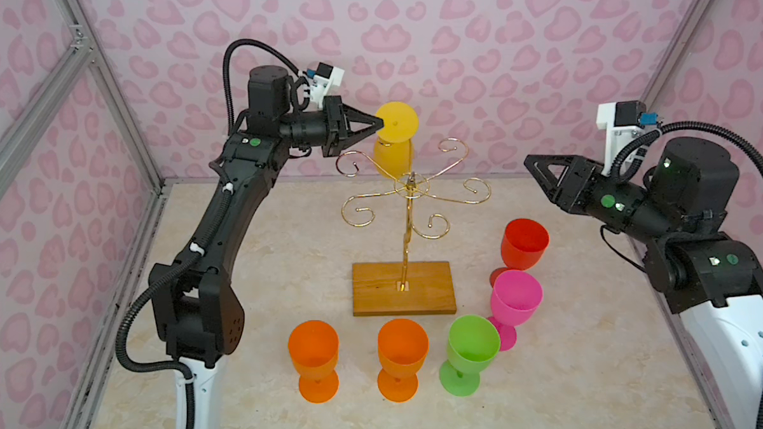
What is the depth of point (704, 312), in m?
0.452
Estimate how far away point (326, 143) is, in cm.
76.2
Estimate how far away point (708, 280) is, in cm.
45.3
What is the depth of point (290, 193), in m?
1.208
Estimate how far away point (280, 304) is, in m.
1.007
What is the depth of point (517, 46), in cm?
99.0
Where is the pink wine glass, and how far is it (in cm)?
(515, 299), 82.0 cm
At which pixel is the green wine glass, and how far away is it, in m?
(473, 345), 0.823 m
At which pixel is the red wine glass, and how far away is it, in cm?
(523, 242), 91.6 cm
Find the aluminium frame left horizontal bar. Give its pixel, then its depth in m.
(55, 87), 0.833 m
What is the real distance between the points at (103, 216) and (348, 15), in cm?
67.9
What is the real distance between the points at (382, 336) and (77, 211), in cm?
66.0
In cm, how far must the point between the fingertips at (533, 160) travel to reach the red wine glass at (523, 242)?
29.5
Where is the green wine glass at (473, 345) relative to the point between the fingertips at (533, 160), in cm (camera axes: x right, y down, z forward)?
-4.4, 30.0, 16.3
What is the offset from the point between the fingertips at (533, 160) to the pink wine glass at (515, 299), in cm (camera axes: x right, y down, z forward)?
2.7, 21.9, 16.1
